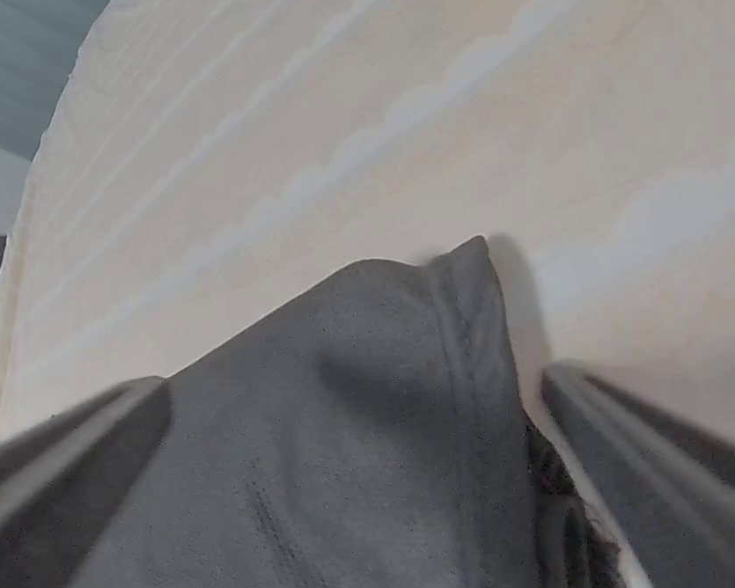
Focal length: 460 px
How far away does the point at x=329, y=100 sit from the point where this was shot?

18.4 cm

What is the depth value of the point at x=672, y=7?

9.2 cm

How far apart are the point at x=329, y=100 and the point at x=275, y=252 in real space, point to point?

6.9 cm

Which is closer to the camera if you compare the point at x=275, y=252 and the point at x=538, y=286?

the point at x=538, y=286

How far into the scene is the point at x=613, y=140, counting from the camera?

10.3 cm

Distance between the point at x=613, y=140 and the point at x=162, y=244 please

25.1 cm

In this picture, how far from the camera is the point at x=162, y=244?

26.7 cm

So how far is the point at x=672, y=7 from the point at x=538, y=286?

8.3 cm

